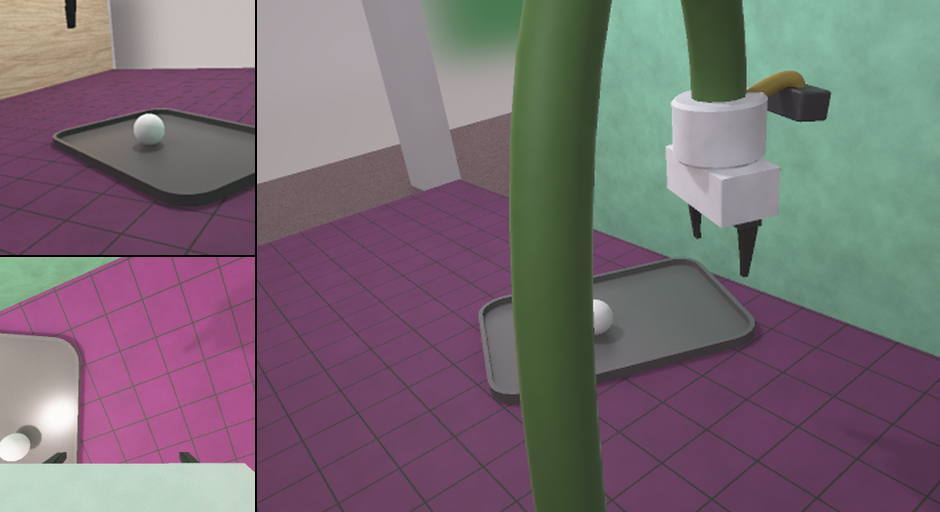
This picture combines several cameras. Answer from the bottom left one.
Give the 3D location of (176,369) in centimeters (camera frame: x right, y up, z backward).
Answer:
(7.9, 2.3, -27.5)

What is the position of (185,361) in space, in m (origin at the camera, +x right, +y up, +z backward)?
(0.093, 0.036, -0.272)

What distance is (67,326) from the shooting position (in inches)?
10.95

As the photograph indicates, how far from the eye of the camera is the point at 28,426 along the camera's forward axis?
1.000 feet

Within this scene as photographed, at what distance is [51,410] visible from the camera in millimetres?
297

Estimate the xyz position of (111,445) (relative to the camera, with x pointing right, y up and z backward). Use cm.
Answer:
(-2.7, -10.6, -30.1)

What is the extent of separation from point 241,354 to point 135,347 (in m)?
0.166

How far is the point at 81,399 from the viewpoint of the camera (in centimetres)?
29.4

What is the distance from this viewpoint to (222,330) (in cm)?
26.1

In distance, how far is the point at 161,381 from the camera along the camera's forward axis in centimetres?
27.9

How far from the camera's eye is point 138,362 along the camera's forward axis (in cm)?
27.8

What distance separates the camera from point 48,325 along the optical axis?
0.280 metres

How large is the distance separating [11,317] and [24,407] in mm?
146

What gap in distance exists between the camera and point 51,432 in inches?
11.93
